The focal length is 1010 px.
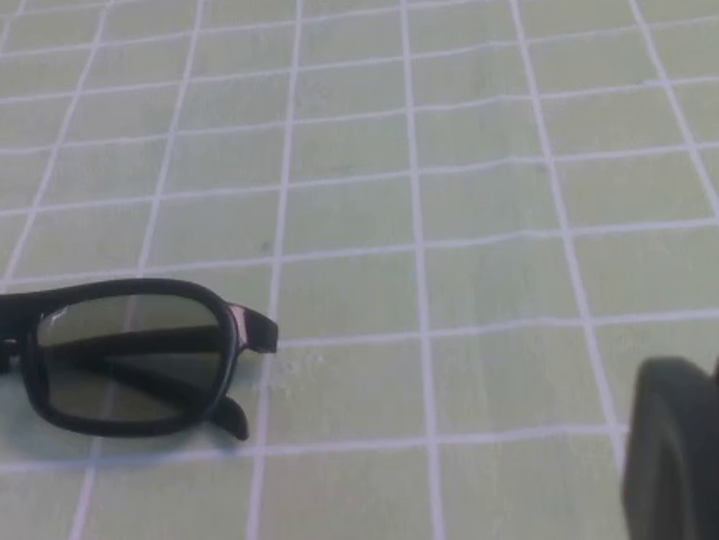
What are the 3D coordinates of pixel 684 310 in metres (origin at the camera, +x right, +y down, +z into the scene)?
(0.099, 0.012, 0.313)

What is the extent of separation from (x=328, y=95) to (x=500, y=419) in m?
0.182

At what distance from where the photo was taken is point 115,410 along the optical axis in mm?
308

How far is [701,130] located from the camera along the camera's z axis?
0.376 meters

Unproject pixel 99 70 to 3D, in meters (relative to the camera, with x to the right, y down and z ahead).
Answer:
(-0.119, -0.091, 0.456)

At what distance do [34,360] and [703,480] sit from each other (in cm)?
25.5

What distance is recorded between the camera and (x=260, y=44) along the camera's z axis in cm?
45.8

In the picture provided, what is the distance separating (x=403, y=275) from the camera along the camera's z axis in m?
0.339

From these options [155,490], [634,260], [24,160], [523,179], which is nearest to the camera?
[155,490]

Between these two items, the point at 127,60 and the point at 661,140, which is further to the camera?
the point at 127,60

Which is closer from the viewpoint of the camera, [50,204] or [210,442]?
[210,442]

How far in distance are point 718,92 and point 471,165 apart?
0.329 ft

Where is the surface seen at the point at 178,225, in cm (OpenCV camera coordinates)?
(-6.7, -1.6, 37.0)

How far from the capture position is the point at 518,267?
0.335 metres

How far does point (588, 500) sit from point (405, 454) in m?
0.051

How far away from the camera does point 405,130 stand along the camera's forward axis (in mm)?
397

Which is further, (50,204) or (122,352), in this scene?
(50,204)

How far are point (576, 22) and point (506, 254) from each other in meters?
0.149

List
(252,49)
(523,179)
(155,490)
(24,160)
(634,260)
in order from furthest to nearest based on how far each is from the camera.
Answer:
(252,49)
(24,160)
(523,179)
(634,260)
(155,490)

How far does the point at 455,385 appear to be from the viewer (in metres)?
0.302

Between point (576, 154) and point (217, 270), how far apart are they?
0.139 meters

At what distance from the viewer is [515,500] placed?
0.891 feet

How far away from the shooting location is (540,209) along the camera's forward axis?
355 millimetres
